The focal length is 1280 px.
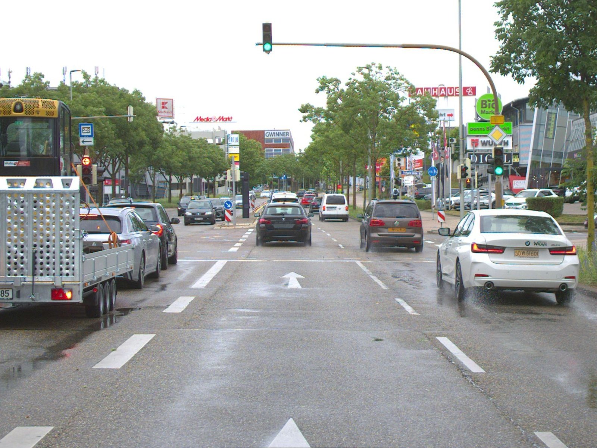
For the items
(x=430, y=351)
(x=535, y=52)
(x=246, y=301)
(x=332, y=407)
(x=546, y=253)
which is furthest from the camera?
(x=535, y=52)

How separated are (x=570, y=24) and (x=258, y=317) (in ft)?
34.6

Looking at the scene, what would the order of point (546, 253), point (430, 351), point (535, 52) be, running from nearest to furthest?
point (430, 351) → point (546, 253) → point (535, 52)

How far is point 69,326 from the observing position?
15097 mm

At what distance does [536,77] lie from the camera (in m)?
26.1

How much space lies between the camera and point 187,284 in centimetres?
2359

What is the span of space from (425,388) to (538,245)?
8.22 metres

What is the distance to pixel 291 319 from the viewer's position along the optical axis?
658 inches

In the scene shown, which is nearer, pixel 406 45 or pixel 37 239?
pixel 37 239

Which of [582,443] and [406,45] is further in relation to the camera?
[406,45]

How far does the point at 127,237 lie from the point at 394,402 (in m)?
10.4

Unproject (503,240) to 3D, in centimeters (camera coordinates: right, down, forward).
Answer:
(300, 23, 1866)

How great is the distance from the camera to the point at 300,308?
1842cm

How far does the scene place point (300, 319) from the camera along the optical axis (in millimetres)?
16879

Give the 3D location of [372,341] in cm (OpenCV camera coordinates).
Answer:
(83, 131, 1434)

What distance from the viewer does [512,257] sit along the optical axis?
61.1 ft

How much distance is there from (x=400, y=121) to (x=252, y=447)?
72.4m

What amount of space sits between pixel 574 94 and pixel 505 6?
239cm

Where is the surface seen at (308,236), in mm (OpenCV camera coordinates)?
(321, 390, 41510)

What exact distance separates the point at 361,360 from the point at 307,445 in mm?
4205

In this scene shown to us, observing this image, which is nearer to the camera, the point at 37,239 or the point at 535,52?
the point at 37,239

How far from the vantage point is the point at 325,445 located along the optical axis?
8049 mm

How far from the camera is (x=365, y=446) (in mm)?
8200
